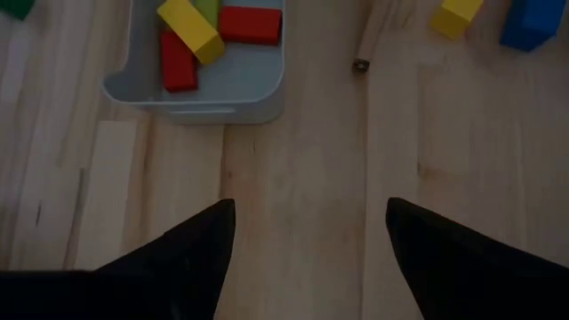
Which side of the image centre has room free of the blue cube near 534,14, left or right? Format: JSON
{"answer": "left"}
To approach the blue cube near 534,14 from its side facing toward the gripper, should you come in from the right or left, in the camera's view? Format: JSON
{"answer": "left"}
